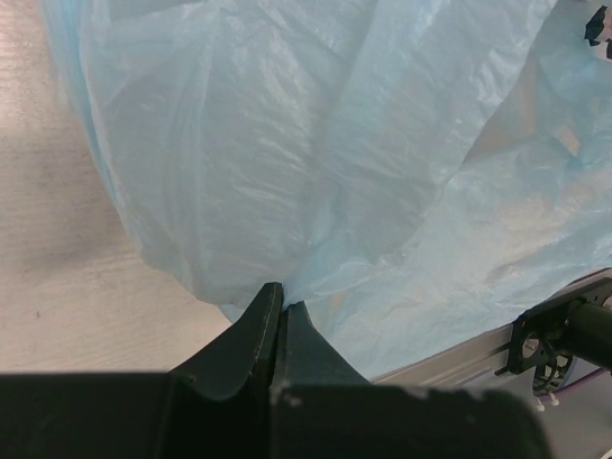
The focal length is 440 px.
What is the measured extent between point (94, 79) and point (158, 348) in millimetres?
142

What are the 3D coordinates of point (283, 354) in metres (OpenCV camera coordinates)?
(-0.005, 0.025, 0.088)

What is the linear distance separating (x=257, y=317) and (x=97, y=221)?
134 millimetres

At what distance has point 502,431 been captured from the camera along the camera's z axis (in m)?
0.03

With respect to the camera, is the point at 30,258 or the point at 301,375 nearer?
the point at 301,375

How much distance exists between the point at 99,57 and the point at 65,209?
0.07m

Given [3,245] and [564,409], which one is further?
[564,409]

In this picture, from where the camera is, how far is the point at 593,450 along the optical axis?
0.67 metres

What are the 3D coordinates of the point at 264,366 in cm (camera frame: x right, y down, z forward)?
(-0.8, 2.6, 8.1)

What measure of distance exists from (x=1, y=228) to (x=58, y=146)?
43 millimetres

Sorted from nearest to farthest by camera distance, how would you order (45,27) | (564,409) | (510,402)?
(510,402) → (45,27) → (564,409)

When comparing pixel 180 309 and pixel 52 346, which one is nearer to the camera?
pixel 52 346

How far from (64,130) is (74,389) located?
193 mm

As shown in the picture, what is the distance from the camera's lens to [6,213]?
0.614ft

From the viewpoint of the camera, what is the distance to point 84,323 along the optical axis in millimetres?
216

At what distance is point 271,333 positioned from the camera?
0.10 meters

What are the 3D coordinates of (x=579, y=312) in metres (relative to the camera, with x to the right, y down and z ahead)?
(0.294, 0.089, 0.472)

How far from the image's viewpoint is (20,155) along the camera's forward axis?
0.609 feet

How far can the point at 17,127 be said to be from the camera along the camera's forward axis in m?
0.18

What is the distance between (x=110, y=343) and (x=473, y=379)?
350 mm

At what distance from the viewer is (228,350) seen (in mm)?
89

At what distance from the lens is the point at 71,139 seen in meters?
0.20

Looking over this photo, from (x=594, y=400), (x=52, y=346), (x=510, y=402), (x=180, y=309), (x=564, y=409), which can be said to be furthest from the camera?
(x=594, y=400)
